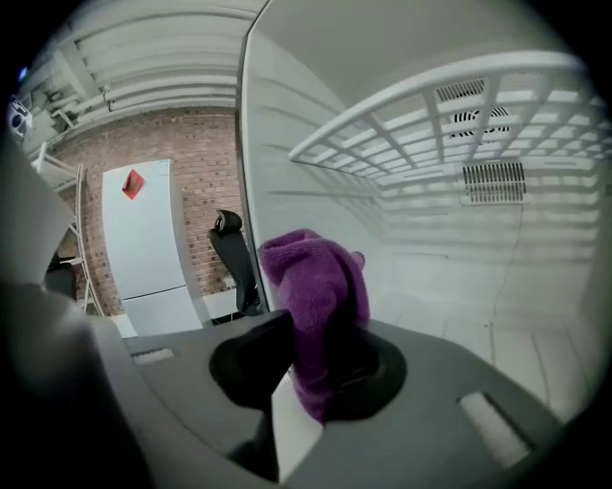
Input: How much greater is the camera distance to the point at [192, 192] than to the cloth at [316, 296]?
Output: 109.0 centimetres
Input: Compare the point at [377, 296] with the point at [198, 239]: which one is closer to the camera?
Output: The point at [377, 296]
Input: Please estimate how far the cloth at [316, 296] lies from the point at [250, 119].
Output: 14.1 centimetres
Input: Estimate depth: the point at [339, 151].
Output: 10.7 centimetres
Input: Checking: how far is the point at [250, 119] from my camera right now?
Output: 9.1 centimetres
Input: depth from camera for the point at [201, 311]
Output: 94.4 centimetres
